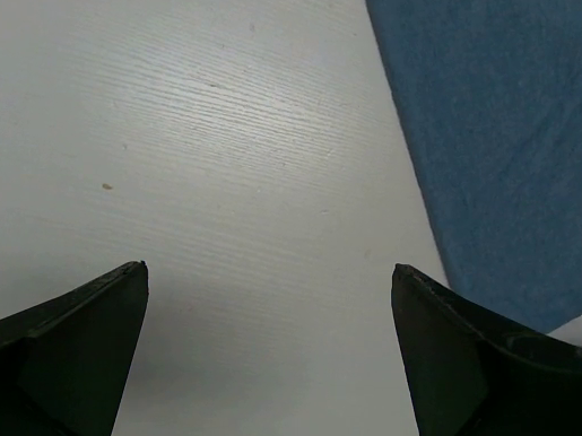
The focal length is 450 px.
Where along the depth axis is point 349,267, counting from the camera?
35.0 cm
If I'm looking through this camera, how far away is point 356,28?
33.8 cm
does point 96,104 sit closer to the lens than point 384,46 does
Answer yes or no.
yes
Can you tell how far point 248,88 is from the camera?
31.9 cm
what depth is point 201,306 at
32.2 cm
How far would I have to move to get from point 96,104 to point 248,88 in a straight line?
10.4 cm
